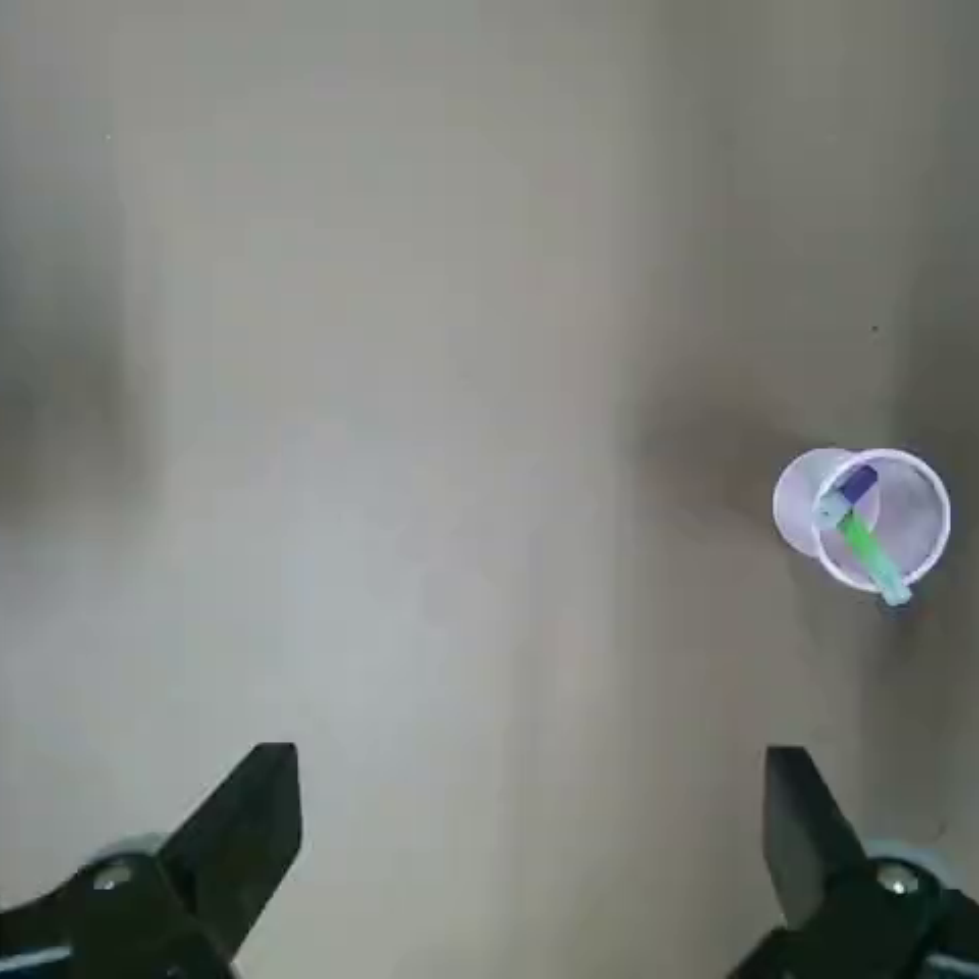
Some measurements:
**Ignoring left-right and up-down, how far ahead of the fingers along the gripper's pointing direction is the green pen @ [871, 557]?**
About 34 cm along the axis.

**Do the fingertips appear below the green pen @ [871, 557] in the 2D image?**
Yes.

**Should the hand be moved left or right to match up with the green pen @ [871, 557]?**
Going by the photo, right.

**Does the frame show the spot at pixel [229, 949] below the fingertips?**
Yes.

